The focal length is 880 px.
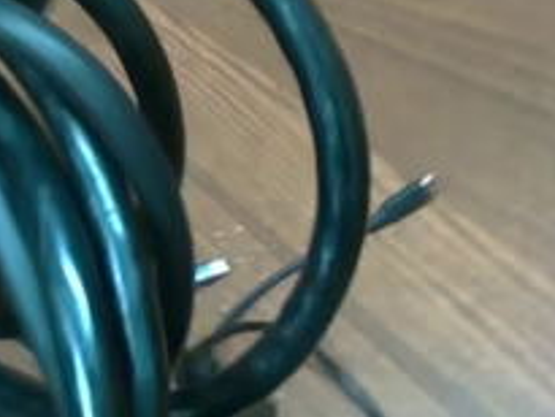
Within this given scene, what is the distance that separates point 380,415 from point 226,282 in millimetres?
102

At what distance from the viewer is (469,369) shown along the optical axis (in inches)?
16.14

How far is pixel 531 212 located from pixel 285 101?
0.15 m

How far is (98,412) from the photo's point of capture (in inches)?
2.98

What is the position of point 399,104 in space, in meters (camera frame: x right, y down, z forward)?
(0.068, -0.060, 0.513)

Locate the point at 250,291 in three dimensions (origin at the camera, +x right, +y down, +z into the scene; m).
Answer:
(-0.015, 0.041, 0.448)

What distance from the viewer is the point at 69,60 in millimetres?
82

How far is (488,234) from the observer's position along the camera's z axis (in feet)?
1.49

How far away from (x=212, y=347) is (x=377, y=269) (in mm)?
90

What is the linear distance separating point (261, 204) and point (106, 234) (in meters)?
0.40

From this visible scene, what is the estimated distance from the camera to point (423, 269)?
444 mm

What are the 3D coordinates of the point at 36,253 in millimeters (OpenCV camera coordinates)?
(-22, 4, 80)

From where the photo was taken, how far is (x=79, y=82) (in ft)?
0.27

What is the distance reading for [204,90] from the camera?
1.768 ft

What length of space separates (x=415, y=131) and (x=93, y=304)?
433 mm

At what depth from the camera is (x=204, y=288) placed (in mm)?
452

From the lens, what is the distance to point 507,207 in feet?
1.51
